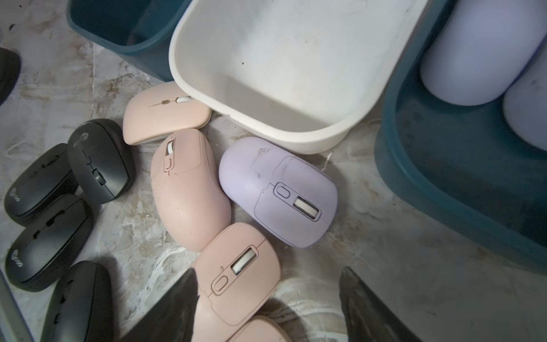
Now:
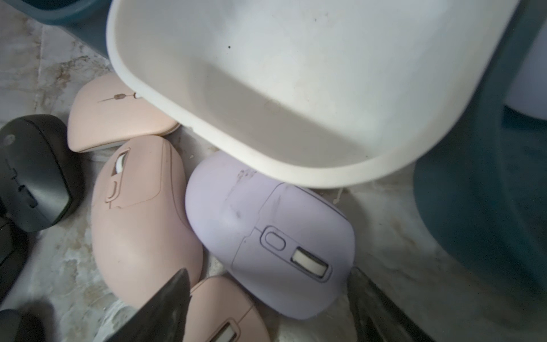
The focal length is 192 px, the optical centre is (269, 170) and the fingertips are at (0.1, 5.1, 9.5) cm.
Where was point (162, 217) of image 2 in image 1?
[203, 181]
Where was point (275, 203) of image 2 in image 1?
[283, 168]
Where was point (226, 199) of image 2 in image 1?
[250, 166]
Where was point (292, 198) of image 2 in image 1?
[294, 166]
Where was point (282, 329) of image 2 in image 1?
[287, 260]
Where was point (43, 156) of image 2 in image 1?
[108, 147]
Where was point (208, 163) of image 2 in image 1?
[234, 145]
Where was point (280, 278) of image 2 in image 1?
[286, 218]
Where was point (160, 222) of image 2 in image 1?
[202, 184]
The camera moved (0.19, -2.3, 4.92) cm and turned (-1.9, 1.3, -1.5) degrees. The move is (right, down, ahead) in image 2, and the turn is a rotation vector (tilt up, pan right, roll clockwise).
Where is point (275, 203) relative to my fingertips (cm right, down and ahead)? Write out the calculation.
Same point in image 1: (283, 168)
Lens distortion: small
Corrected for the turn = (283, 168) rotated by (1.9, -1.3, 1.5) degrees = (279, 162)
Parallax in y = 162 − 203 = -41 px
Pixels from centre = 162 − 170 = -8 px
Depth = (focal length × move down − pixels from centre × move ahead) ÷ parallax = (192 × (-2.3) − (-8) × 4.92) ÷ (-41) = (-441.6 − (-39.36)) ÷ (-41) = -402.24 ÷ (-41) = 9.8 cm
Right of the camera = (x − centre x) × depth ÷ focal length = (275 − 269) × 9.8 ÷ 192 = 0.3 cm
Down from the camera = (y − centre y) × depth ÷ focal length = (203 − 170) × 9.8 ÷ 192 = 1.7 cm
From the fingertips = (right, down, depth) − fingertips = (0.3, 1.7, 9.8) − (0.1, 5.1, 9.5) = (0.2, -3.4, 0.3) cm
Would the fingertips close on that exact spot? no
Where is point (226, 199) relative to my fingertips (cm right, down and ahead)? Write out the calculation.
Same point in image 1: (250, 166)
Lens distortion: small
Corrected for the turn = (250, 166) rotated by (1.9, -1.3, 1.5) degrees = (246, 159)
Parallax in y = 159 − 199 = -40 px
Pixels from centre = 159 − 170 = -11 px
Depth = (focal length × move down − pixels from centre × move ahead) ÷ parallax = (192 × (-2.3) − (-11) × 4.92) ÷ (-40) = (-441.6 − (-54.12)) ÷ (-40) = -387.48 ÷ (-40) = 9.7 cm
Right of the camera = (x − centre x) × depth ÷ focal length = (226 − 269) × 9.7 ÷ 192 = -2.2 cm
Down from the camera = (y − centre y) × depth ÷ focal length = (199 − 170) × 9.7 ÷ 192 = 1.5 cm
From the fingertips = (right, down, depth) − fingertips = (-2.2, 1.5, 9.7) − (0.1, 5.1, 9.5) = (-2.3, -3.6, 0.2) cm
Would the fingertips close on that exact spot? no
